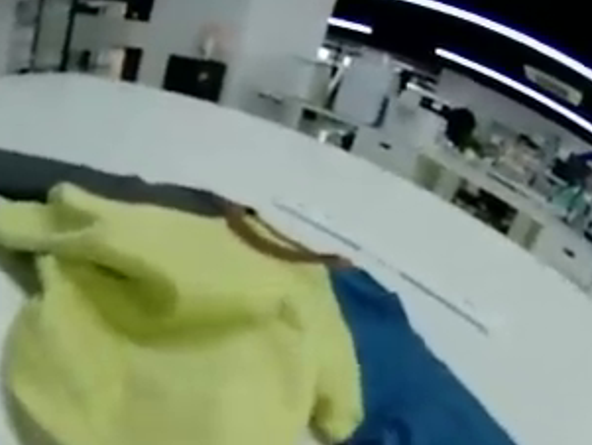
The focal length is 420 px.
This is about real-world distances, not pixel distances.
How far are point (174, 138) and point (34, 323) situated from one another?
1.833 feet

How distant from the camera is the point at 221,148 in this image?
0.708 m

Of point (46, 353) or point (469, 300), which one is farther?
point (469, 300)

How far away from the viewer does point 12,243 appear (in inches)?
9.73

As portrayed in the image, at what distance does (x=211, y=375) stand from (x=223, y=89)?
2.799 meters

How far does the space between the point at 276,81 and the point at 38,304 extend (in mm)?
2955

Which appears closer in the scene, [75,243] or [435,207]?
[75,243]

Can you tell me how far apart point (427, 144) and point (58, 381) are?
8.155 feet

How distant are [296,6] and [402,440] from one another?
3339 millimetres

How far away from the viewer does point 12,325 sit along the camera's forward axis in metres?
0.185

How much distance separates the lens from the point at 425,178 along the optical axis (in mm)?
2607

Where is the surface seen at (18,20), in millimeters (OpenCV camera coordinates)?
(-3420, -3061, 4243)

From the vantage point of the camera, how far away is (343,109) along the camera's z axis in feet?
8.241

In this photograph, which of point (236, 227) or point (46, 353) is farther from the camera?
point (236, 227)

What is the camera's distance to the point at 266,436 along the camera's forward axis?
0.163 m

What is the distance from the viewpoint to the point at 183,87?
2629mm

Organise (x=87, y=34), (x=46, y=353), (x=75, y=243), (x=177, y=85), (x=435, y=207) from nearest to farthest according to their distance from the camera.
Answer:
1. (x=46, y=353)
2. (x=75, y=243)
3. (x=435, y=207)
4. (x=177, y=85)
5. (x=87, y=34)

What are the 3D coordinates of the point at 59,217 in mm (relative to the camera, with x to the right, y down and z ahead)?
(-174, -12, 277)

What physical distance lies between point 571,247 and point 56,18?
6.177 metres

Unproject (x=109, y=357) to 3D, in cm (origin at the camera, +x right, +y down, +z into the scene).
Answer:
(-9.2, 6.4, 18.1)

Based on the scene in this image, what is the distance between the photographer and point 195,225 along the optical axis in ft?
1.216

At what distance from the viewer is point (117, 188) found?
42.0 centimetres

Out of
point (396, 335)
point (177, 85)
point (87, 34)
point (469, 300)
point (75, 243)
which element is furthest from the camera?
point (87, 34)
